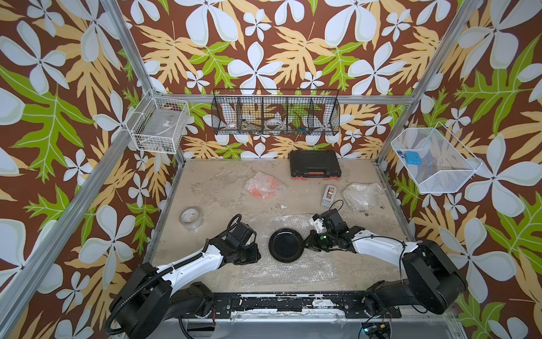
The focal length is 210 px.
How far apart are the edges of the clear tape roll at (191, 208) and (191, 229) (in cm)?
10.0
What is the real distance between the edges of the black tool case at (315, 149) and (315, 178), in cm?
20.2
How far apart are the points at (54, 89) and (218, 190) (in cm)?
69.1
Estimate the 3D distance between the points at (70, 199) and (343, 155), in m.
1.218
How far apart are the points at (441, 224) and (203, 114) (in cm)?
114.5
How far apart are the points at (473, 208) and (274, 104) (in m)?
0.829
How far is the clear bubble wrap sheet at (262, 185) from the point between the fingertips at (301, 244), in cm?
35.2
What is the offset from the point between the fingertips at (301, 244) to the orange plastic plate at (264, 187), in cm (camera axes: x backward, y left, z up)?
-16.8, 15.8, 23.6
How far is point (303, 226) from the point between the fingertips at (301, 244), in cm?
9.9
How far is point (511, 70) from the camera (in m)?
0.574
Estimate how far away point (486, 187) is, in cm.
63.2
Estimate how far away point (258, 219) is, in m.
0.981
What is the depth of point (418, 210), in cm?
94.4
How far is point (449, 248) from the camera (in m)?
0.777
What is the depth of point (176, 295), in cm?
55.5
